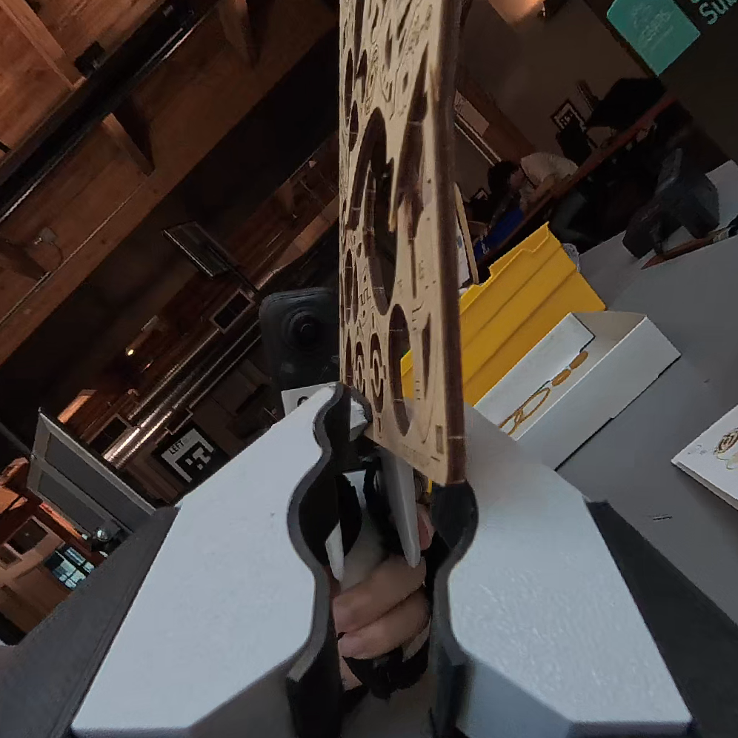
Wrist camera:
**how far away is the spot at pixel (628,177) from the camera in this shot
(1) 141.8cm
(2) 306.2cm**
2

**Compared to the spot at pixel (289,707), how much farther from the lens is the spot at pixel (475,358)?
(1) 50.9cm
(2) 89.0cm**
1

**What is the distance between the camera and the spot at pixel (130,497)?
(1) 39.5cm
(2) 78.8cm**
2

